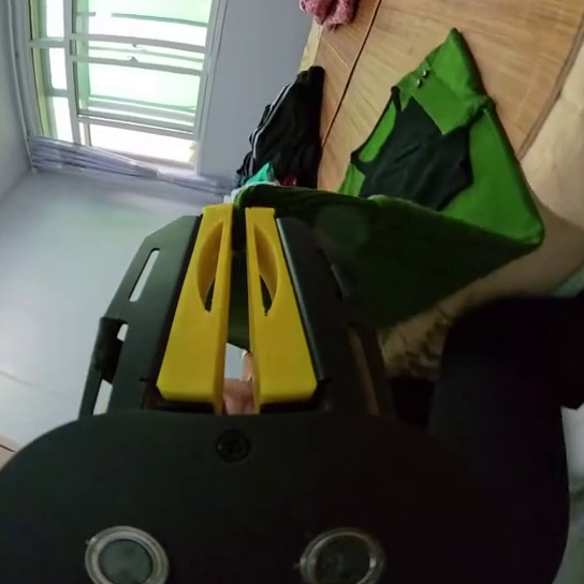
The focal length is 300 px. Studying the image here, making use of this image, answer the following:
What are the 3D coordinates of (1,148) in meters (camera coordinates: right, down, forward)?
(-2.781, -1.218, 1.727)

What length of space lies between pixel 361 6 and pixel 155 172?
2503 millimetres

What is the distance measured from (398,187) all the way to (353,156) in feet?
0.907

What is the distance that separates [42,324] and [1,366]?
452 mm

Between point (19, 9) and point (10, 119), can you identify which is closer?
point (19, 9)

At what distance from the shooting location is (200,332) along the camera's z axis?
0.240 ft

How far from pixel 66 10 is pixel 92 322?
261.8cm

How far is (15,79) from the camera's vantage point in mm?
1465

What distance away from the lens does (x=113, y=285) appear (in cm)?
210.2

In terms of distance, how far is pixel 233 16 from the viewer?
150.7cm

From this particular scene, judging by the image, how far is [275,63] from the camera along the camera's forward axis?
71.97 inches

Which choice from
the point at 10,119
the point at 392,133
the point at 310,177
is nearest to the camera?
the point at 392,133

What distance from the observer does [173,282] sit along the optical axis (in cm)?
8.1

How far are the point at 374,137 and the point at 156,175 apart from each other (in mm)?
2605

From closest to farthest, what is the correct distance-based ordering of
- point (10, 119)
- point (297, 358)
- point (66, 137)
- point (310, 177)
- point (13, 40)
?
1. point (297, 358)
2. point (310, 177)
3. point (13, 40)
4. point (10, 119)
5. point (66, 137)

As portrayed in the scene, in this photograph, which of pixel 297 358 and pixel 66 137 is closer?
pixel 297 358

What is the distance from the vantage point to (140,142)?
2457 mm

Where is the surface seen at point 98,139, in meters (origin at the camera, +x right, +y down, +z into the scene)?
(-2.004, -1.520, 2.370)

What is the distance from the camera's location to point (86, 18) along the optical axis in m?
1.354

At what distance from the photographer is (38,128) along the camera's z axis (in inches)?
79.53

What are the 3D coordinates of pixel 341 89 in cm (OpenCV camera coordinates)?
(17.7, -60.2, 77.4)

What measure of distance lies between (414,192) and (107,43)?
9.268 ft

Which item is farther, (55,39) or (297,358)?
(55,39)
